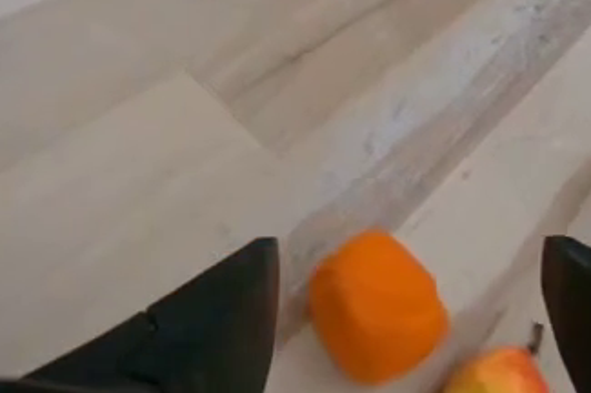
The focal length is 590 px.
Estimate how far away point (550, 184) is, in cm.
24.0
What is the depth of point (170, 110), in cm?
19.8
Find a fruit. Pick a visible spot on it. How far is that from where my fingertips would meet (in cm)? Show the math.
Where the fingertips would meet: pixel (409, 259), depth ≈ 10.9 cm
Fruit: pixel (375, 304), depth ≈ 15.4 cm
Forward = object depth - fingertip depth = 15.4 - 10.9 = 4.5 cm
Right of the fingertips ≈ -0.4 cm
Down from the fingertips ≈ 2.0 cm
Straight-line distance = √(forward² + right² + down²) = √(4.5² + (-0.4)² + 2.0²) = 4.9 cm
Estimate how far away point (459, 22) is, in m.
0.267
